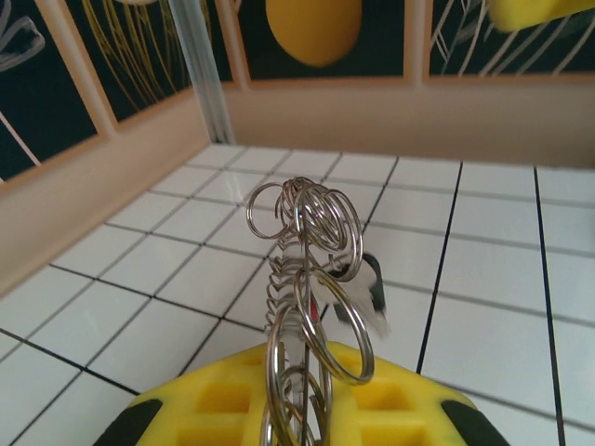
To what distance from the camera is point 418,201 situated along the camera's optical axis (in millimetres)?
512

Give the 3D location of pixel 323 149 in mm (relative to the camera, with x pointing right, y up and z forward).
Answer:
(59, 158, 766)

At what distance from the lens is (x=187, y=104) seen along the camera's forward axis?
0.769 meters

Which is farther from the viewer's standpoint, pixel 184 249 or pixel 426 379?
pixel 184 249

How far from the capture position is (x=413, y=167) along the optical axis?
58.9cm

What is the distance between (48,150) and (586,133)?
803mm

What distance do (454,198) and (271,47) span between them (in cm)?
44.2

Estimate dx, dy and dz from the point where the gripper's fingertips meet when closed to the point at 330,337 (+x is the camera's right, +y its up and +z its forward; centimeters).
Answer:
(3.2, -7.3, 25.7)

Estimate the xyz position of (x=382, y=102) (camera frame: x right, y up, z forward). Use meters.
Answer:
(0.157, 0.222, 0.664)

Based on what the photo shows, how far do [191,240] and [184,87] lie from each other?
398 millimetres

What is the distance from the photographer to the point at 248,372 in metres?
0.075

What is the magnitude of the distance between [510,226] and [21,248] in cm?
65.3

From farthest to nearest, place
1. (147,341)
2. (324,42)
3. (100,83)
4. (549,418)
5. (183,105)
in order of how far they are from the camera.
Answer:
(183,105), (324,42), (100,83), (147,341), (549,418)

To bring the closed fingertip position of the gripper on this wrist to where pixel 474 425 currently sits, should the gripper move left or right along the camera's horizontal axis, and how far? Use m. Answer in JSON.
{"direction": "right", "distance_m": 0.027}

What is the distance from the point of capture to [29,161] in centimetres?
51.0

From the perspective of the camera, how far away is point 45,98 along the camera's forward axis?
0.517 meters

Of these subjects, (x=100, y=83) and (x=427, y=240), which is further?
(x=100, y=83)

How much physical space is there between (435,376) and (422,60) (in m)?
0.500

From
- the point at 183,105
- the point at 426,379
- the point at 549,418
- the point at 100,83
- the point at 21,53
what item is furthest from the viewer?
the point at 183,105

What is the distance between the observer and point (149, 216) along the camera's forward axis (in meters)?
0.579

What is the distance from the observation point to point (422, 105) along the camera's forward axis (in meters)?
0.636

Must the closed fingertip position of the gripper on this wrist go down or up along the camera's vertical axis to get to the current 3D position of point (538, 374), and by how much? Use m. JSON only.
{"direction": "down", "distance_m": 0.086}

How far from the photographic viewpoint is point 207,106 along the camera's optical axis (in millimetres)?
804

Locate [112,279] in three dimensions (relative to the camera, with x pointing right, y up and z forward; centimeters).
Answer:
(-23.5, -6.9, 46.7)

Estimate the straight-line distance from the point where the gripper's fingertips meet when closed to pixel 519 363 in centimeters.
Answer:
29.1

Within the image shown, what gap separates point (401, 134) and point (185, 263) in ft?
1.481
